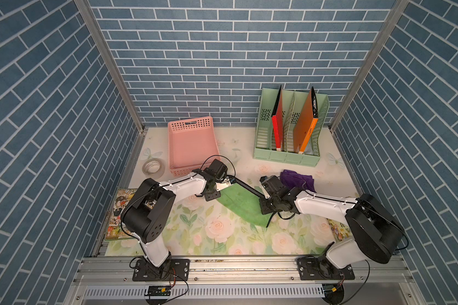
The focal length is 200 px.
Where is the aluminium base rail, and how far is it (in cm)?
(247, 280), 73.6 cm
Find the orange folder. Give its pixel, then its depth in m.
(306, 125), 0.864 m
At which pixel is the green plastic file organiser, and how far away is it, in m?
(291, 123), 1.179 m
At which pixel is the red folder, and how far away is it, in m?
(277, 112), 0.874 m
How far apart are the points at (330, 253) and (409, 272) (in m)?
0.40
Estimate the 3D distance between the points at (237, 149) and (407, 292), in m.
0.87
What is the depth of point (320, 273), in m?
0.73
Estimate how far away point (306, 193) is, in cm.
62.9
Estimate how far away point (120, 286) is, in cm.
72.2
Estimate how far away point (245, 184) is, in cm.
98.4
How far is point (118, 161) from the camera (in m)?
1.03
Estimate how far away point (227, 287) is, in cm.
71.9
